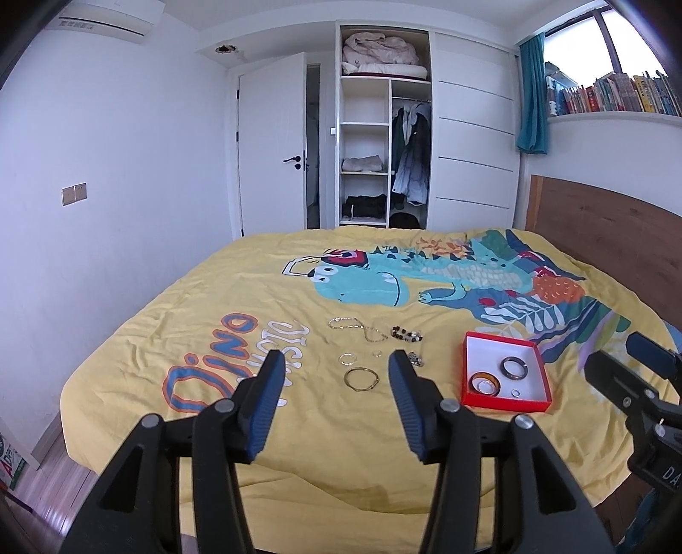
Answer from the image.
**Which has the larger distance to the camera, the spot at pixel (235,296) or the spot at pixel (531,404)?**
spot at pixel (235,296)

**Which has the larger distance to the camera, the spot at pixel (466,159) or the spot at pixel (365,256)?**
spot at pixel (466,159)

**Which has the larger distance to the camera, the spot at pixel (148,186) or the spot at pixel (282,463)?**
spot at pixel (148,186)

